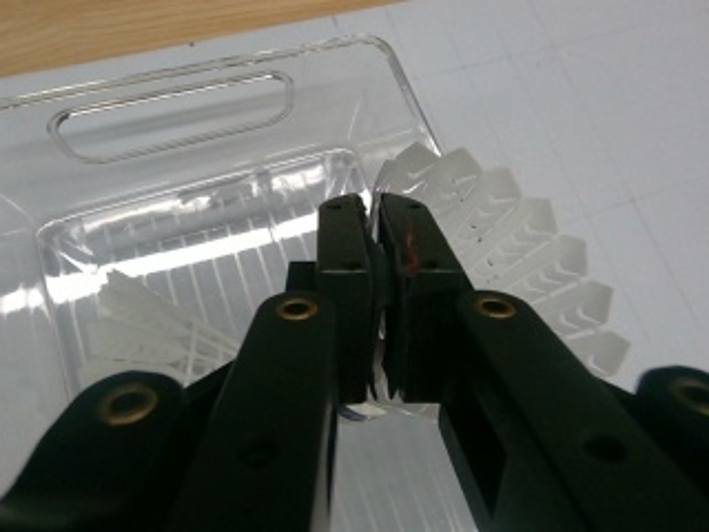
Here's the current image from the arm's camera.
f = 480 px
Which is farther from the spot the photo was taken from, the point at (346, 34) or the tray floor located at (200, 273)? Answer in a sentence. I'd go with the point at (346, 34).
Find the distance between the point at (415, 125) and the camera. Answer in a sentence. I'd estimate 25.1 centimeters.
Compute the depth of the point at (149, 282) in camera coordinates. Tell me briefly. 20.7 centimeters, roughly.
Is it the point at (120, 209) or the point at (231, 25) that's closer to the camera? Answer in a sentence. The point at (120, 209) is nearer the lens.
